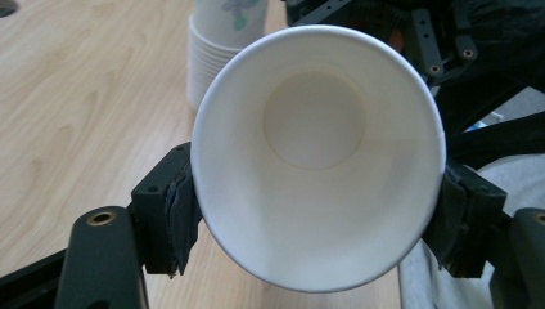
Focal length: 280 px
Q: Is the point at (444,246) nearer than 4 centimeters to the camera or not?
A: No
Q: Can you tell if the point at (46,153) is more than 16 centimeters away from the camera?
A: Yes
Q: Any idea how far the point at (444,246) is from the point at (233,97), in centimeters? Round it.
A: 8 centimeters
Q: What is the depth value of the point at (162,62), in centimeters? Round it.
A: 35 centimeters
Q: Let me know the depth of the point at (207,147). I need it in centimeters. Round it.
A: 9 centimeters
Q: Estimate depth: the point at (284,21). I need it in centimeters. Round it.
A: 47 centimeters
